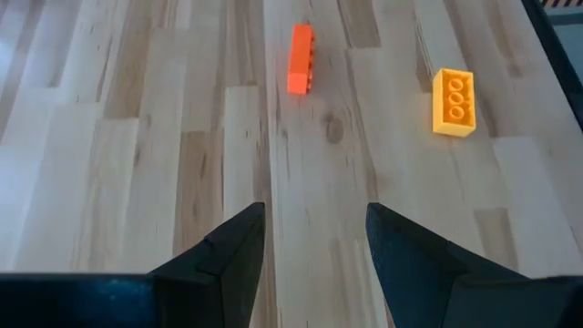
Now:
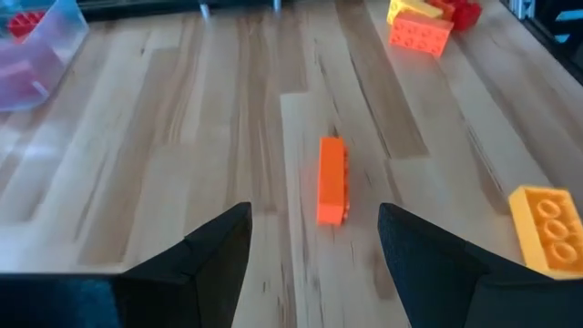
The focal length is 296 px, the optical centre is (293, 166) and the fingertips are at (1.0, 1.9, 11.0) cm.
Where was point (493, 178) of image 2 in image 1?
[426, 65]
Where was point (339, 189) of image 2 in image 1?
[305, 63]
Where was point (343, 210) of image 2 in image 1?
[307, 81]
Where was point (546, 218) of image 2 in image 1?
[452, 91]
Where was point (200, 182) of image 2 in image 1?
[195, 61]
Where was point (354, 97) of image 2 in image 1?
out of view
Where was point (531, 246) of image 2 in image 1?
[437, 109]
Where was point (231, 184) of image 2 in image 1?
[221, 63]
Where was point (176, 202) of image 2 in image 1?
[176, 75]
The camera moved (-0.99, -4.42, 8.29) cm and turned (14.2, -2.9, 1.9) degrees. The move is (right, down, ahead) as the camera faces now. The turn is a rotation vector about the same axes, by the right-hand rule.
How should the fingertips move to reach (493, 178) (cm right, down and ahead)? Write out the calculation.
In image 1: (426, 65)
Lens distortion: small
Corrected for the turn = (426, 65) rotated by (-14.2, 2.9, -1.9) degrees = (435, 136)
Disparity in x = 435 − 493 = -58 px
Pixels from centre = 435 − 293 = 142 px
Depth = (focal length × move right − pixels from centre × move ahead) / disparity = (296 × (-0.99) − 142 × 8.29) / (-58) = (-293.04 − 1177.18) / (-58) = -1470.22 / (-58) = 25.3 cm
Right of the camera ≈ 17.3 cm
Down from the camera ≈ 1.0 cm
From the fingertips = (right, down, depth) − fingertips = (17.3, 1.0, 25.3) − (1.0, 1.9, 11.0) = (16.3, -0.9, 14.3) cm
Between the fingers? no
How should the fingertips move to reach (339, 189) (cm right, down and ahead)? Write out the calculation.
In image 1: (305, 63)
Lens distortion: small
Corrected for the turn = (305, 63) rotated by (-14.2, 2.9, -1.9) degrees = (317, 139)
Disparity in y = 139 − 189 = -50 px
Pixels from centre = 139 − 166 = -27 px
Depth = (focal length × move down − pixels from centre × move ahead) / disparity = (296 × (-4.42) − (-27) × 8.29) / (-50) = (-1308.32 − (-223.83)) / (-50) = -1084.49 / (-50) = 21.7 cm
Right of the camera = (x − centre x) × depth / focal length = (339 − 293) × 21.7 / 296 = 3.4 cm
Down from the camera = (y − centre y) × depth / focal length = (189 − 166) × 21.7 / 296 = 1.7 cm
From the fingertips = (right, down, depth) − fingertips = (3.4, 1.7, 21.7) − (1.0, 1.9, 11.0) = (2.4, -0.2, 10.7) cm
Between the fingers? no
